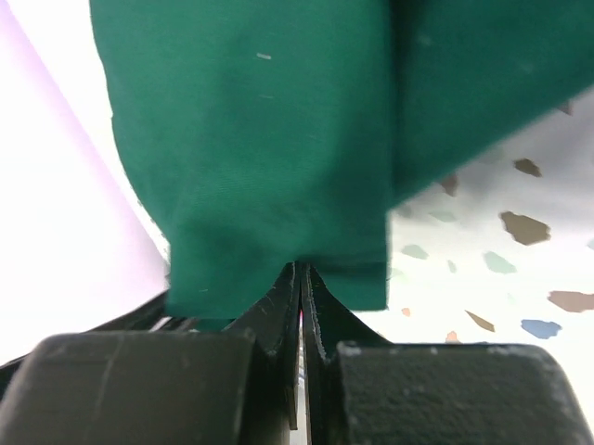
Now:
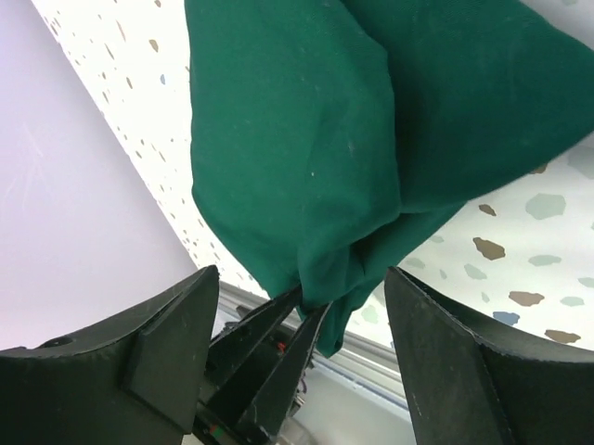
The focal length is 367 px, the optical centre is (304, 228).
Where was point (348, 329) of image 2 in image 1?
hidden
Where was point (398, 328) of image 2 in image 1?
on the gripper
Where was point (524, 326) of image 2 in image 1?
[568, 341]
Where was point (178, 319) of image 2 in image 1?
on the gripper
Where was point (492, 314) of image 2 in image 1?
[520, 323]
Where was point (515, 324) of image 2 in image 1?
[551, 338]
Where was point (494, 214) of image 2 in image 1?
[538, 174]
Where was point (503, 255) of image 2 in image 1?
[546, 237]
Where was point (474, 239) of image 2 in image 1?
[503, 215]
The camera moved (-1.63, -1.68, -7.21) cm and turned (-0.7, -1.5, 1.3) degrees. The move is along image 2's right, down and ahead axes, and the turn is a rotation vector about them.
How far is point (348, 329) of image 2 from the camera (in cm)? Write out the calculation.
Match in image 1: hidden, so can't triangulate
Depth by eye ~ 42.7 cm
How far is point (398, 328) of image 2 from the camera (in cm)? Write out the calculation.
Match in image 1: it moves with the camera, so can't triangulate
Depth by eye ~ 12.9 cm
